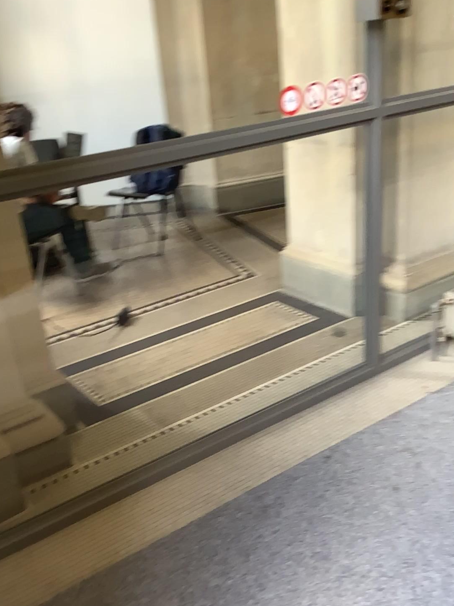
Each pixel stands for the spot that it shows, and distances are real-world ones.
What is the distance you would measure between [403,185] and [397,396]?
118 cm

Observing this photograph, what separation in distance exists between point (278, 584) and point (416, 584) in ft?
1.29

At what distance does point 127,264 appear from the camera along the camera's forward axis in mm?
4913

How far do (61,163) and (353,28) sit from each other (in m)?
1.87

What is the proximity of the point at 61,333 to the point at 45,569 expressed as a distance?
1.86 metres

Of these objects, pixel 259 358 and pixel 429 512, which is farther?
pixel 259 358

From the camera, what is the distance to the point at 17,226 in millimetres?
2589

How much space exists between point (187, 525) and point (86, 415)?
0.93 m

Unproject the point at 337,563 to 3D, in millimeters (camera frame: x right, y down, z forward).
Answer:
(332, 777, 1960)

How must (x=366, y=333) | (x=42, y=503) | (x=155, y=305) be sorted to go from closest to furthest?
1. (x=42, y=503)
2. (x=366, y=333)
3. (x=155, y=305)

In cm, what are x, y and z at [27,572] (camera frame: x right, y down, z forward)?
(-63, 84, 204)

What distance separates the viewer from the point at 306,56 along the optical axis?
136 inches

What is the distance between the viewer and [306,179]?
373 centimetres

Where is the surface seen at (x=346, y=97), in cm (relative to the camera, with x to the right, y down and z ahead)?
(45, -76, 253)

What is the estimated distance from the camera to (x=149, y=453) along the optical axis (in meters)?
2.54

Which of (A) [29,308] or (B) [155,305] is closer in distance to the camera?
(A) [29,308]

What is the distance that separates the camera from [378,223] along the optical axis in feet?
9.25

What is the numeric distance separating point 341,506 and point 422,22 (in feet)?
7.52

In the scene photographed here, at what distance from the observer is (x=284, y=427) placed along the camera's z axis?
2664 mm

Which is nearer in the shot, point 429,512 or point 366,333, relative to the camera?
point 429,512

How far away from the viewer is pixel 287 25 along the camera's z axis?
351 cm

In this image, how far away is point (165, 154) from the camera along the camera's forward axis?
2.11 meters

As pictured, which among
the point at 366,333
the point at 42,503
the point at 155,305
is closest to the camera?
the point at 42,503
